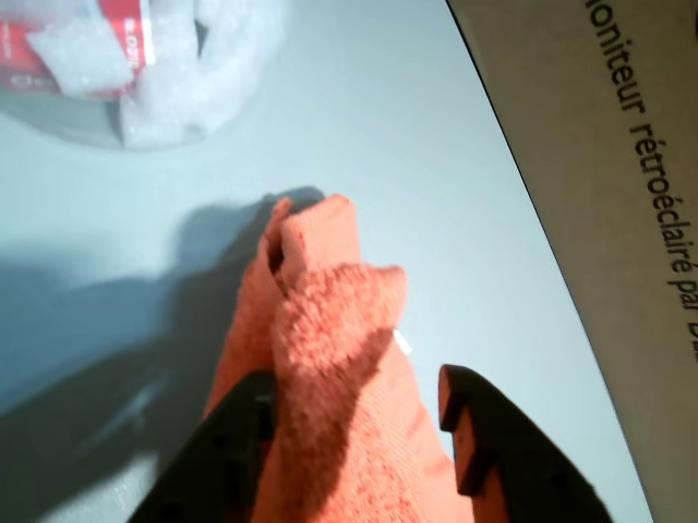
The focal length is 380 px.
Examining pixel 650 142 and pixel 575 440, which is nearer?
pixel 650 142

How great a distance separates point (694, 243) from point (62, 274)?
0.212 m

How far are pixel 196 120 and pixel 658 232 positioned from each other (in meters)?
0.175

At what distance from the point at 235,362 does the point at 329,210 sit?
5.1cm

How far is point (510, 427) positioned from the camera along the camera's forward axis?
86 millimetres

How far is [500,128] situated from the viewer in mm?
174

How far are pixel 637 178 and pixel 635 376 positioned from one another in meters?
0.111

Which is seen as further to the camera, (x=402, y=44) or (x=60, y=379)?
(x=402, y=44)

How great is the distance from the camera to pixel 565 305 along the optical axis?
7.72 inches

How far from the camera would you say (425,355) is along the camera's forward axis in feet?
0.493

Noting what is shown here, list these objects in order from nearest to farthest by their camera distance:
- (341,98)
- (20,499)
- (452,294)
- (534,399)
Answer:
(20,499), (341,98), (452,294), (534,399)

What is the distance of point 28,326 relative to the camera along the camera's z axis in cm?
9.1

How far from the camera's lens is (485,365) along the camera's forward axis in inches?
6.58

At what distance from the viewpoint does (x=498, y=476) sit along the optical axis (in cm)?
7.5

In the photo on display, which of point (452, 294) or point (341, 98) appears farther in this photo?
point (452, 294)

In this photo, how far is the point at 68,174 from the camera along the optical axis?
3.74 inches

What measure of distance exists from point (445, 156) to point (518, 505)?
0.130 meters

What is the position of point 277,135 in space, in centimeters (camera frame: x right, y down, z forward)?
(-1.3, -4.9, 12.2)

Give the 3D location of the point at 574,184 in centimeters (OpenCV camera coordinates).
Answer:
(11.0, -4.4, 16.4)

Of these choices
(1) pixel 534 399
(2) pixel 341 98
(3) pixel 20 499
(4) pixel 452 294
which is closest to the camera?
(3) pixel 20 499

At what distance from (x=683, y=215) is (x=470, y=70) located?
3.96 inches

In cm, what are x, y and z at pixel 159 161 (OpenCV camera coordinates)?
(-4.4, -3.5, 10.5)

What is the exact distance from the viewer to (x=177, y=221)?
10.7 cm
